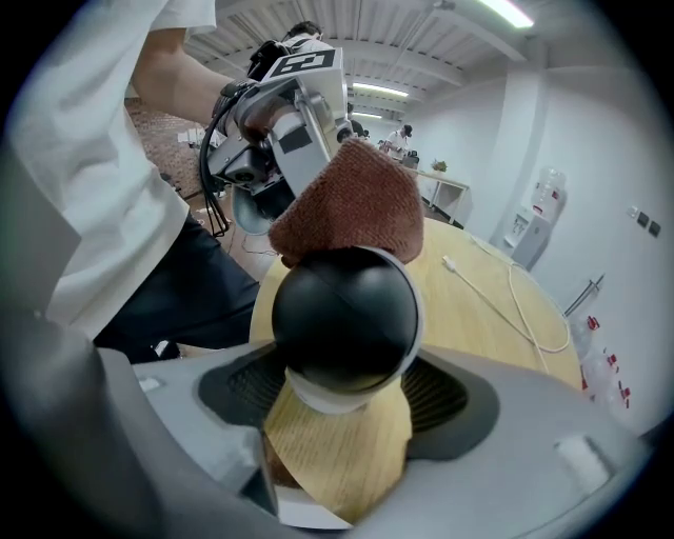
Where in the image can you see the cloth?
[357,203]

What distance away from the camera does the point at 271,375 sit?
0.065 m

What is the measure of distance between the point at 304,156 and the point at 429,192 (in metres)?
3.605

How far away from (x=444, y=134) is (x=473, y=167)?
3.513ft

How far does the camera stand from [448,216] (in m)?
2.351

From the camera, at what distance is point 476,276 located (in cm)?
22.9

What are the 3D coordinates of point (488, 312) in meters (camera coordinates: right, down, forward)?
(0.201, 0.064, 0.169)

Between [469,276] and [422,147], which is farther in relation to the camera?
[422,147]

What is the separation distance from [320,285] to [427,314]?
155 mm

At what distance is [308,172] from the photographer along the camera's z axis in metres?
0.078

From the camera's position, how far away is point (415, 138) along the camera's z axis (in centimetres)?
301.9

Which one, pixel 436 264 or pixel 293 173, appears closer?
pixel 293 173

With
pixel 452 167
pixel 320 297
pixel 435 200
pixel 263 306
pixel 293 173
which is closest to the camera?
pixel 320 297

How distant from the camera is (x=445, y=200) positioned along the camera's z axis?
2.369 meters

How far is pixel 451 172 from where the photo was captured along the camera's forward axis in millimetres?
2094

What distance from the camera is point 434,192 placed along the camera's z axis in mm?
2673

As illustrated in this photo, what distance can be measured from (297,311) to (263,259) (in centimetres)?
151.4

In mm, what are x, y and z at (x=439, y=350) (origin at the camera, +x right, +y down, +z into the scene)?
(47, 41, 65)
